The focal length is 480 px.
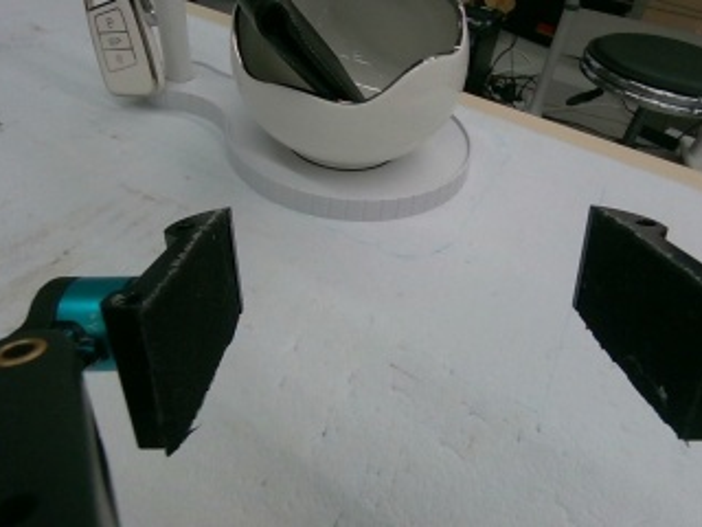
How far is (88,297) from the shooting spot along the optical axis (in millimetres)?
84

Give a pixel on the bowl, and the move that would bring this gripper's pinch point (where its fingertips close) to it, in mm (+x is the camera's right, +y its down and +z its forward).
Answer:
(349, 110), offset (-14, -81, 122)

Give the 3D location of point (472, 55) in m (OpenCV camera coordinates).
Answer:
(0.415, -0.706, 1.600)

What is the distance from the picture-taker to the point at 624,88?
2.936 feet

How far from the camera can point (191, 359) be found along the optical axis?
8.8cm

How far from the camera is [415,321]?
229 mm

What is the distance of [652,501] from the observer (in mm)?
175

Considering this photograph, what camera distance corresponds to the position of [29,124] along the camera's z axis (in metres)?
0.32

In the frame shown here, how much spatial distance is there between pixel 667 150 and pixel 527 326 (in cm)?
194.1

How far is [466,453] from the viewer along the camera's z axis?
0.18m

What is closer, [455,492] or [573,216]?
[455,492]

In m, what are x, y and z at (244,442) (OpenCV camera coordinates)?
(-0.040, 0.067, 0.180)

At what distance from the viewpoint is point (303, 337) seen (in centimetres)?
21.7

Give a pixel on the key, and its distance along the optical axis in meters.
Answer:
[126, 42], 0.317 meters

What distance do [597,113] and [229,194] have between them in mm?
2106

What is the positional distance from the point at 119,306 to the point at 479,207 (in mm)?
258

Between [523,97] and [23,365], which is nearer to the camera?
[23,365]

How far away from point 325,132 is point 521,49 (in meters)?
2.59

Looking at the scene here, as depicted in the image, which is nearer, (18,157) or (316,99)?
(316,99)
